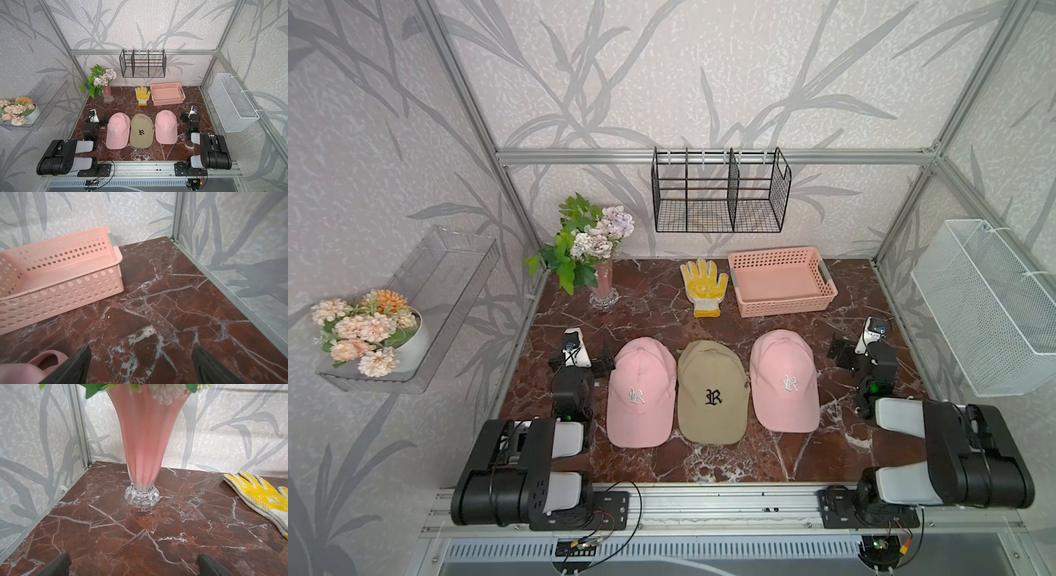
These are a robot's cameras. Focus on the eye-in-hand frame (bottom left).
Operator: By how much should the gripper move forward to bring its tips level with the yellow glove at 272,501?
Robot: Roughly 21.0 cm.
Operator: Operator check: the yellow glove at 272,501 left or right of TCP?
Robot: Looks like right.
